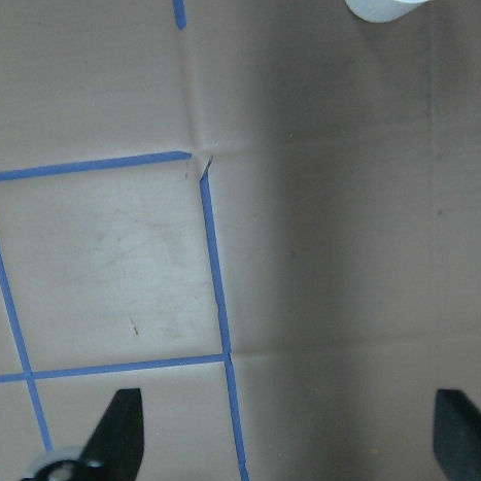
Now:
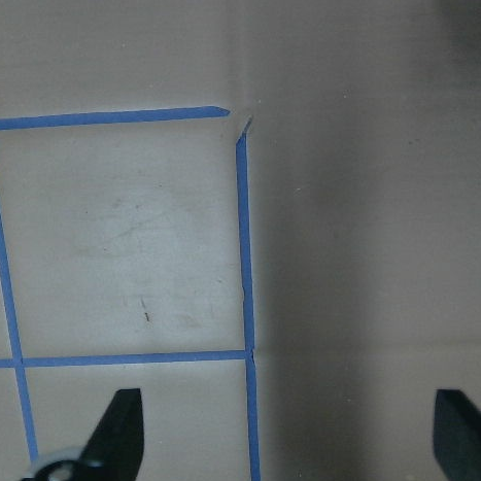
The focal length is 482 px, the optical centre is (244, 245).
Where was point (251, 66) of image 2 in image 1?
[208, 114]
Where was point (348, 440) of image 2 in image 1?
[317, 422]
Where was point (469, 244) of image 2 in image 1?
[409, 254]
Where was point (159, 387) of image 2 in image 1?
[152, 389]
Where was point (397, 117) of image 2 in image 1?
[338, 150]
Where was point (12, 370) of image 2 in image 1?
[24, 382]
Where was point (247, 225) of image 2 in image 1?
[215, 249]
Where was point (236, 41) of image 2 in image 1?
[192, 93]
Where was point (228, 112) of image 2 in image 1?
[190, 155]
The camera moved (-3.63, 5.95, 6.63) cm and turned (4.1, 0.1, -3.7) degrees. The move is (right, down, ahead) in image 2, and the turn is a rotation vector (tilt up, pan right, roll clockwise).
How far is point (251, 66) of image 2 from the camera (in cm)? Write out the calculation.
In image 1: (208, 114)
Lens distortion: small
With the camera's turn undone = (208, 114) rotated by (-4.1, -0.1, 3.7) degrees = (215, 148)
Disparity in y = 148 − 66 = 82 px
Pixels from centre = 148 − 245 = -97 px
Depth = (focal length × move down − pixels from centre × move ahead) ÷ disparity = (482 × 5.95 − (-97) × 6.63) ÷ 82 = (2867.9 − (-643.11)) ÷ 82 = 3511.01 ÷ 82 = 42.8 cm
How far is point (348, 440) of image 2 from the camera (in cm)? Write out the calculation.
In image 1: (317, 422)
Lens distortion: small
With the camera's turn undone = (317, 422) rotated by (-4.1, -0.1, 3.7) degrees = (305, 467)
Disparity in x = 305 − 348 = -43 px
Pixels from centre = 305 − 244 = 61 px
Depth = (focal length × move right − pixels from centre × move ahead) ÷ disparity = (482 × (-3.63) − 61 × 6.63) ÷ (-43) = (-1749.66 − 404.43) ÷ (-43) = -2154.09 ÷ (-43) = 50.1 cm
